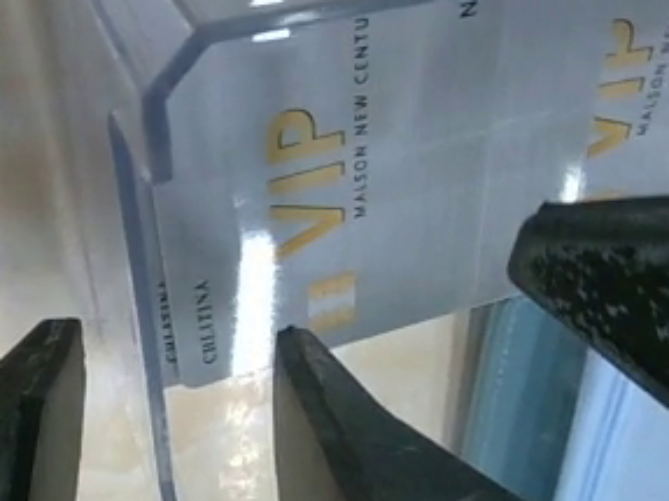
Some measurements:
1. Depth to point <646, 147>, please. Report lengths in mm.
177 mm
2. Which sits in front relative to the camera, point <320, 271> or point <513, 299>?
Point <320, 271>
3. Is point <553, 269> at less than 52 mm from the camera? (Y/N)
N
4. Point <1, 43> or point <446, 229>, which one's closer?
Point <1, 43>
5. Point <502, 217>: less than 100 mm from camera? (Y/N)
N
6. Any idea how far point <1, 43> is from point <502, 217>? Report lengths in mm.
86 mm
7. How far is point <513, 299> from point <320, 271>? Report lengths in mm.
49 mm
